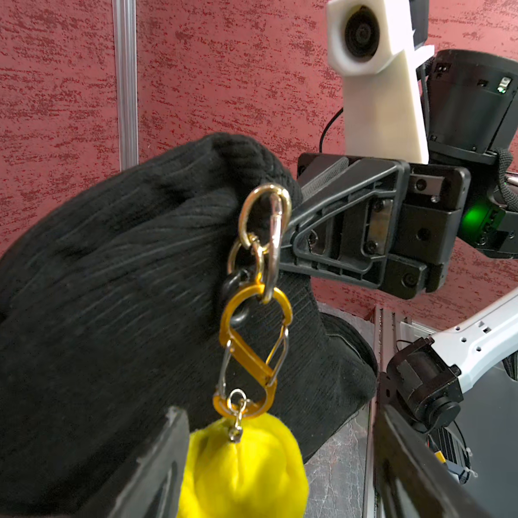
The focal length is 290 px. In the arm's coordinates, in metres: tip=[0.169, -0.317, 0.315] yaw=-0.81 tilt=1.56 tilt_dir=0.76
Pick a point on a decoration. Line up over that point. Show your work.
Decoration: at (243, 467)
Where the gripper would land: (271, 449)
Gap right in the image ~ -0.009 m
Gap up in the image ~ -0.007 m
Image right, in the arm's axes = (cos(yaw), sin(yaw)) = (cos(-0.81), sin(-0.81)) = (0.689, -0.724)
Image up, in the arm's axes = (-sin(yaw), cos(yaw)) = (0.724, 0.689)
Move = gap right * image right + gap up * image up = -0.009 * (0.689, -0.724) + (-0.007) * (0.724, 0.689) = (-0.011, 0.002) m
Target = tip + move = (0.169, -0.317) + (-0.011, 0.002) = (0.158, -0.315) m
Length of the move = sqrt((-0.011)**2 + 0.002**2) = 0.011 m
Lined up before moving (within 0.02 m)? 0.011 < 0.02, so yes
